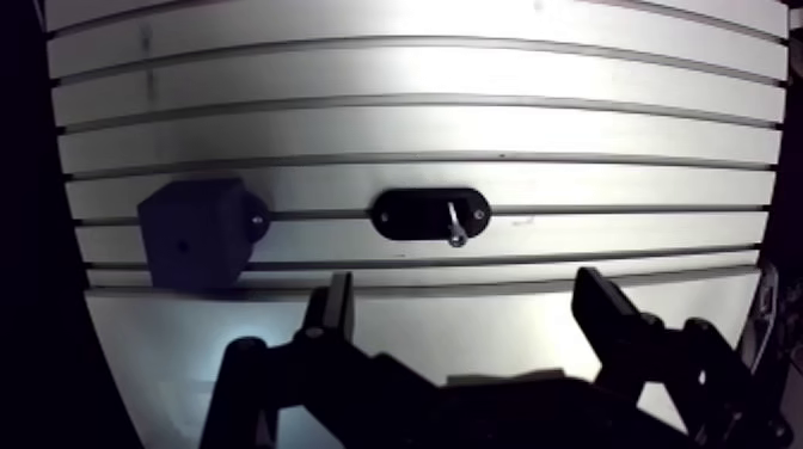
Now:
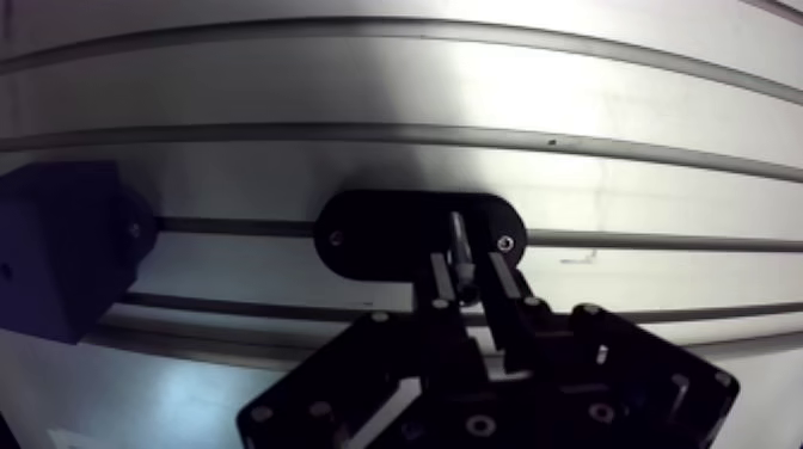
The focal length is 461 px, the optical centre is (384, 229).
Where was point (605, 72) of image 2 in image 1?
[529, 114]
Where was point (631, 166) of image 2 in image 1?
[550, 166]
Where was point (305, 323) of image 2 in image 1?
[364, 271]
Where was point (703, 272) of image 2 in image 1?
[608, 227]
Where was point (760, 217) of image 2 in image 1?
[647, 190]
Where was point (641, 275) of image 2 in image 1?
[564, 230]
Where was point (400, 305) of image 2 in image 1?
[421, 254]
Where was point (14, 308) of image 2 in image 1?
[185, 272]
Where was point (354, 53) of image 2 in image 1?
[389, 114]
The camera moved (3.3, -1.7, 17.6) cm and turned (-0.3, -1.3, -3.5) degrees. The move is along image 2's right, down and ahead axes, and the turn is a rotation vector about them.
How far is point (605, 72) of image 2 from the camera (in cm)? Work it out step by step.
In image 1: (529, 114)
Lens distortion: too large to triangulate
Depth by eye ≈ 19.6 cm
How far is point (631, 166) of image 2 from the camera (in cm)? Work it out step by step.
In image 1: (550, 166)
Lens distortion: too large to triangulate
Depth by eye ≈ 21.2 cm
